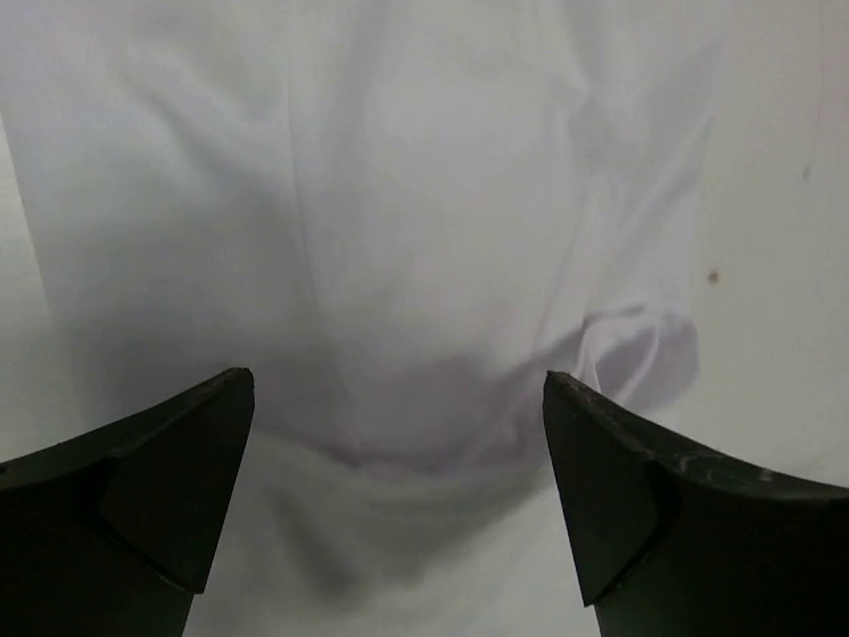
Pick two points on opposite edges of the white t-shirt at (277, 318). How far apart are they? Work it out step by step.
Actual span ≈ 24.5 cm
Edge pixels: (51, 318), (685, 318)
Apparent span = 685 - 51 = 634 px
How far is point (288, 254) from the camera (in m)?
0.17
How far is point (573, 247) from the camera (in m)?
0.21
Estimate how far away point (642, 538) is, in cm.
8.4
